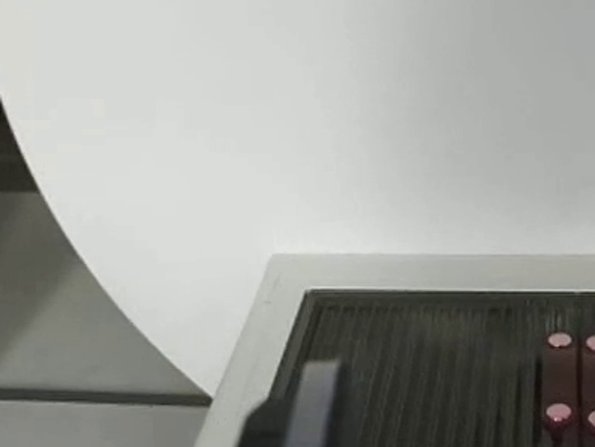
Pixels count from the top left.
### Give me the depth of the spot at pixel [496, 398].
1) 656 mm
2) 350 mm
1

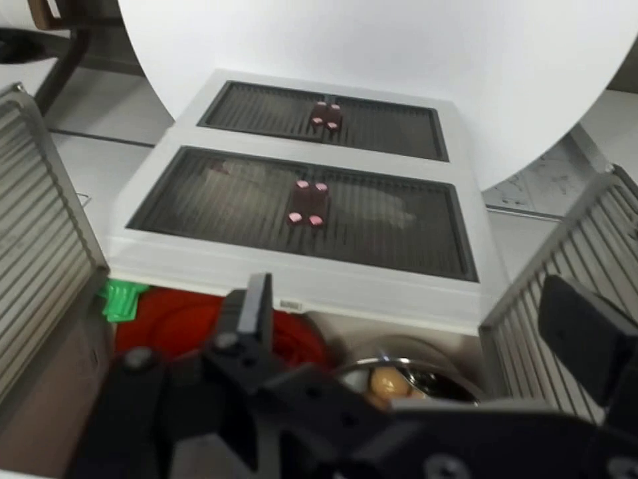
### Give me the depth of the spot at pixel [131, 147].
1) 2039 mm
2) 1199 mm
2

